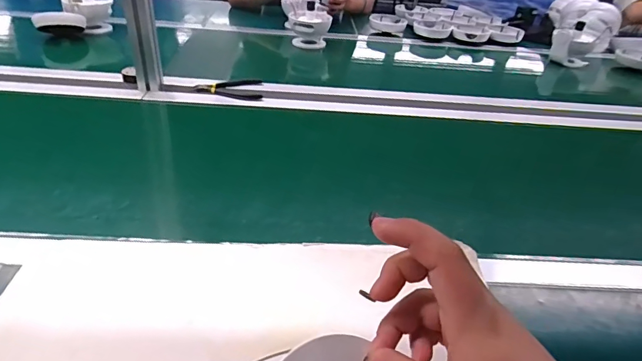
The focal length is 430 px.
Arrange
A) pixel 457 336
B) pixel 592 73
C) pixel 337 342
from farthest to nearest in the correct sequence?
pixel 592 73
pixel 337 342
pixel 457 336

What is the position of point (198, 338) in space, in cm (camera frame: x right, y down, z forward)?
(-11.3, 14.6, 39.6)

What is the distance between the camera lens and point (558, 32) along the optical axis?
125.2cm

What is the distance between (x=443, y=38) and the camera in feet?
4.497

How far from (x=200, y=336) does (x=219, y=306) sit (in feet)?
0.121

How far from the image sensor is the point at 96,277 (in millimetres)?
453

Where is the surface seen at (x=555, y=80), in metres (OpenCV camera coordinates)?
(0.701, -0.299, 1.286)

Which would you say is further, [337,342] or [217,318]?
[217,318]

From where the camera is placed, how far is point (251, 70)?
1281 mm

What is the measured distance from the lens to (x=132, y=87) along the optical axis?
2.886 feet

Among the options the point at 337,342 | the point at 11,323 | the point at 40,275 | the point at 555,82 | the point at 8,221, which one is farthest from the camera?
the point at 555,82

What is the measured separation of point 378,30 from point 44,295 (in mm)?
1224

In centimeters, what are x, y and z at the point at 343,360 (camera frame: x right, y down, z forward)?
(1.2, 9.5, 22.7)

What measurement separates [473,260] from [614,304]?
0.157 meters

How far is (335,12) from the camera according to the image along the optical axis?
1.401 metres

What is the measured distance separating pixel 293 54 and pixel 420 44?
0.430 metres

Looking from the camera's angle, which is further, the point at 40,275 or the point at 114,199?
the point at 114,199

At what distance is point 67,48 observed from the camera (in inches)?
44.71

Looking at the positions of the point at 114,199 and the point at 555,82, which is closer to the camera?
the point at 114,199

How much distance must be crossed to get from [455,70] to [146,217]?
1.181 meters

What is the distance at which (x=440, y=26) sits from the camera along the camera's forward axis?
1394 millimetres

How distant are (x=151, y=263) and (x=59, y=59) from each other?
927 mm

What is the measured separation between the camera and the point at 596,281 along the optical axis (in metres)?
0.520
